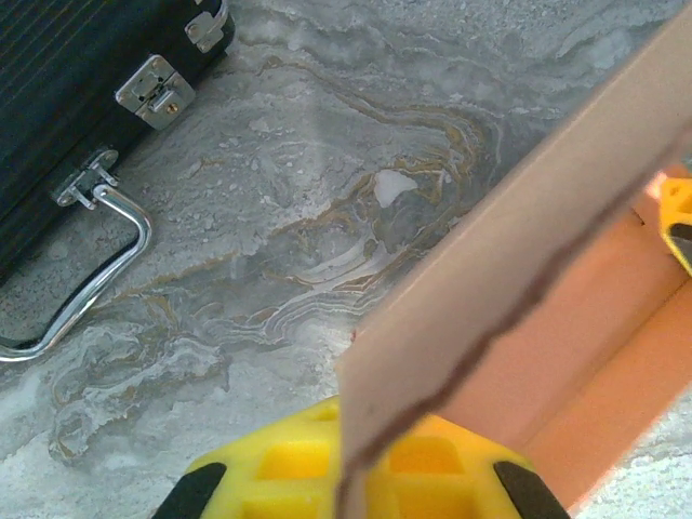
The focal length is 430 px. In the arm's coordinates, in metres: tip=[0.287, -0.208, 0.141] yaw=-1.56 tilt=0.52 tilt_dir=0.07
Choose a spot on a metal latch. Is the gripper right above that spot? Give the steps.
Metal latch: at (157, 92)
Going straight down, the gripper lands at: (365, 346)
Gap right in the picture ≈ -0.092 m
Gap up in the picture ≈ 0.117 m
Picture right, in the arm's axes = (cos(yaw), sin(yaw)) = (cos(-1.56), sin(-1.56)) = (0.011, -1.000)
Picture up, in the arm's axes = (-sin(yaw), cos(yaw)) = (1.000, 0.011)
Move = gap right × picture right + gap up × picture up = -0.092 × (0.011, -1.000) + 0.117 × (1.000, 0.011) = (0.116, 0.093) m
New position = tip + move = (0.287, -0.208) + (0.116, 0.093) = (0.403, -0.115) m
Distance to move = √(0.116² + 0.093²) = 0.149 m
Lined up (within 0.02 m)? 0.149 ≥ 0.02, so no
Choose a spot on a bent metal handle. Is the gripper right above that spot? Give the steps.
Bent metal handle: at (13, 350)
Going straight down, the gripper lands at: (365, 346)
Gap right in the picture ≈ -0.175 m
Gap up in the picture ≈ -0.001 m
Picture right, in the arm's axes = (cos(yaw), sin(yaw)) = (cos(-1.56), sin(-1.56)) = (0.011, -1.000)
Picture up, in the arm's axes = (-sin(yaw), cos(yaw)) = (1.000, 0.011)
Move = gap right × picture right + gap up × picture up = -0.175 × (0.011, -1.000) + (-0.001) × (1.000, 0.011) = (-0.003, 0.175) m
New position = tip + move = (0.287, -0.208) + (-0.003, 0.175) = (0.284, -0.033) m
Distance to move = √((-0.003)² + 0.175²) = 0.175 m
Lined up (within 0.02 m)? 0.175 ≥ 0.02, so no
